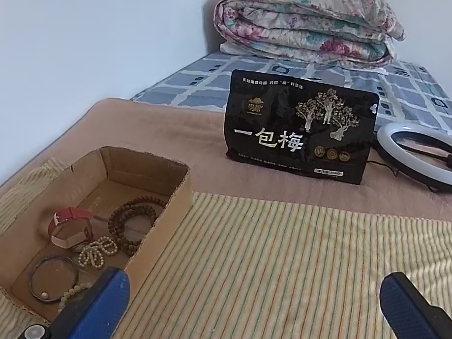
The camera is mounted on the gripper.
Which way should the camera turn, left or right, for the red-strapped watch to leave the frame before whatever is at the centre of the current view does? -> right
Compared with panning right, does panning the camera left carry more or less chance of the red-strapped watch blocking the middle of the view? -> more
